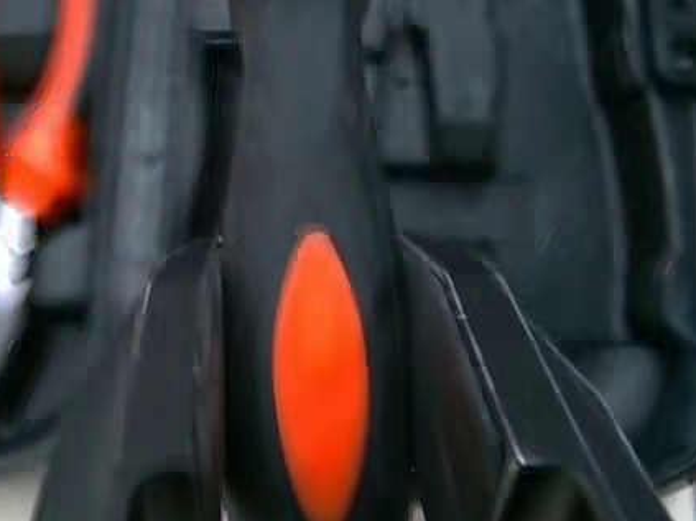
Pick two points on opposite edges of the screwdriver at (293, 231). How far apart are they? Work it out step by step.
True span ≈ 2.2 cm
Edge pixels: (222, 232), (395, 230)
Apparent span = √((395 - 222)² + (232 - 230)²) = 173 px
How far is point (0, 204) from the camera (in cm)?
15.7
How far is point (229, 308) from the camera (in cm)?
7.9
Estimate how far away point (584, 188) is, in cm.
17.7
